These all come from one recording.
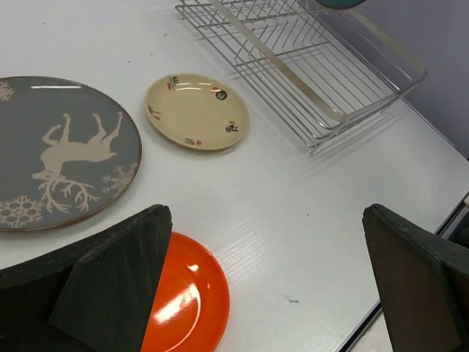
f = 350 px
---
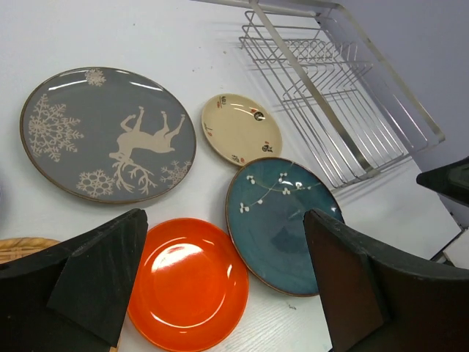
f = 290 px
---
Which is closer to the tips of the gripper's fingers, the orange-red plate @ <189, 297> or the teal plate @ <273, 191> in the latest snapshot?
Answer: orange-red plate
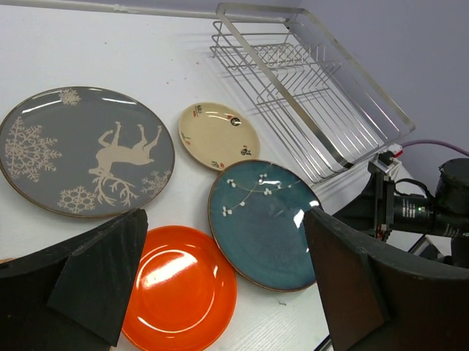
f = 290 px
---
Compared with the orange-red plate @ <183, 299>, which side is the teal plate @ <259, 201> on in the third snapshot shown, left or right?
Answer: right
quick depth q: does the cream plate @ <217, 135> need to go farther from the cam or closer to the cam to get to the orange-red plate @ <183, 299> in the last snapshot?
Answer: closer
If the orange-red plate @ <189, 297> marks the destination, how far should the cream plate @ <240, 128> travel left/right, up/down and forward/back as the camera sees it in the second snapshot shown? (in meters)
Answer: left 0.06, down 0.23, back 0.16
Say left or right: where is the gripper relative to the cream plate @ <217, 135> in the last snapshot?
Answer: right
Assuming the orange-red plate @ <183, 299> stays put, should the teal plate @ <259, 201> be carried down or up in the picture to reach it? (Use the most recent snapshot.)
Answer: down
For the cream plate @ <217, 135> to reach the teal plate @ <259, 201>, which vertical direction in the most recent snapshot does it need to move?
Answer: down
